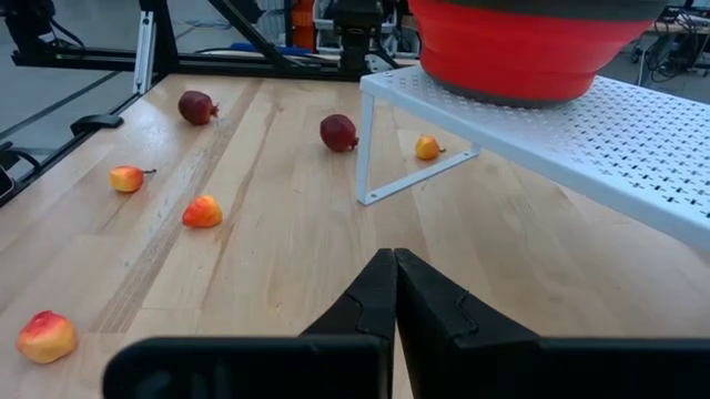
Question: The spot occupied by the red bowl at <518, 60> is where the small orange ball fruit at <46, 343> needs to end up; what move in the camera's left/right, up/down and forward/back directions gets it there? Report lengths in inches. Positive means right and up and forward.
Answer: [11.9, 7.2, 0.5]

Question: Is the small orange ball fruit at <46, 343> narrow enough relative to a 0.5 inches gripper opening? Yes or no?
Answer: no

